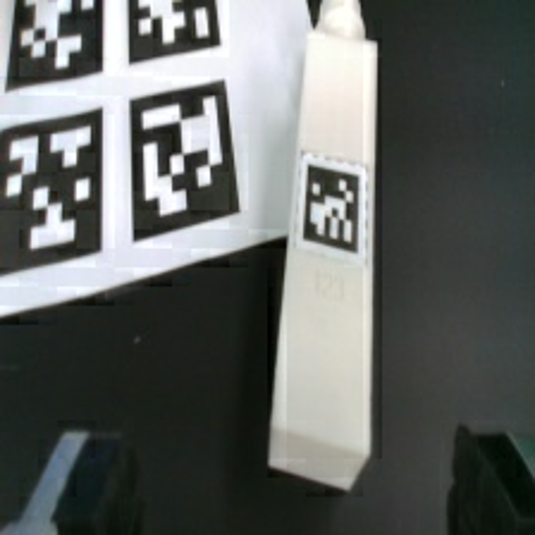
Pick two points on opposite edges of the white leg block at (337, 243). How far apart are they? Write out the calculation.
True size: about 3.1 cm
Edges: (287, 240), (373, 246)
Size in the image = sqrt((373 - 287)^2 + (246 - 240)^2) = 86 px
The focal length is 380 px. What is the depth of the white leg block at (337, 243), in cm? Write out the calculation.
Depth = focal length * true size / size in the image = 380 * 3.1 / 86 = 13.7 cm
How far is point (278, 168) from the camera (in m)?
0.181
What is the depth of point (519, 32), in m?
0.212
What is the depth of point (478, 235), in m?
0.172
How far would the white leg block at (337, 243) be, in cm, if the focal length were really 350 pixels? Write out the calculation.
Depth = focal length * true size / size in the image = 350 * 3.1 / 86 = 12.6 cm
